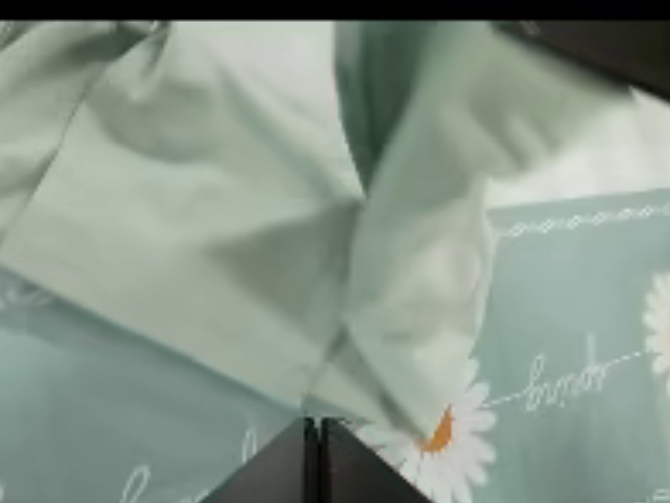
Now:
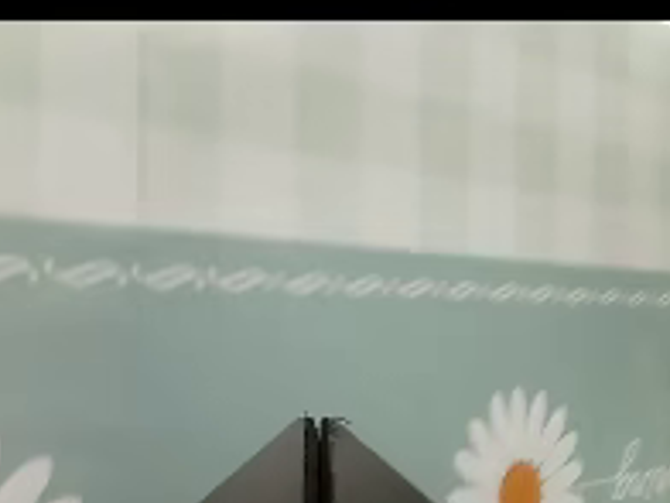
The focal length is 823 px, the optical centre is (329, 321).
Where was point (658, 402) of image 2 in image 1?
[559, 316]
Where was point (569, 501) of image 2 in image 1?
[481, 418]
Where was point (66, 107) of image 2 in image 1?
out of view
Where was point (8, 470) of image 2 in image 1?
out of view
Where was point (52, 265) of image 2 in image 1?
out of view
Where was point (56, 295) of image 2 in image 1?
out of view
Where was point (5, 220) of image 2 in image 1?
out of view
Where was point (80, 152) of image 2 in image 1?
out of view
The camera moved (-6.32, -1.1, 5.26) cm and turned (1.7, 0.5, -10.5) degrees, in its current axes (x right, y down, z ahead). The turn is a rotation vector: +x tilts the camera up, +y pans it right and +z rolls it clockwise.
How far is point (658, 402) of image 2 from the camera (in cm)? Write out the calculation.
Same point in image 1: (559, 316)
Lens distortion: small
With the camera's turn undone = (559, 316) rotated by (-1.7, -0.5, 10.5) degrees = (546, 382)
Disparity in x = 546 - 658 = -112 px
Pixels from centre = 546 - 329 = 217 px
Depth = (focal length * move right - pixels from centre * move ahead) / disparity = (823 * (-6.32) - 217 * 5.26) / (-112) = (-5201.36 - 1141.42) / (-112) = -6342.78 / (-112) = 56.6 cm
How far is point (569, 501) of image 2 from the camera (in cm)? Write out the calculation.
Same point in image 1: (481, 418)
Lens distortion: small
With the camera's turn undone = (481, 418) rotated by (-1.7, -0.5, 10.5) degrees = (452, 468)
Disparity in x = 452 - 569 = -117 px
Pixels from centre = 452 - 329 = 123 px
Depth = (focal length * move right - pixels from centre * move ahead) / disparity = (823 * (-6.32) - 123 * 5.26) / (-117) = (-5201.36 - 646.98) / (-117) = -5848.34 / (-117) = 50.0 cm
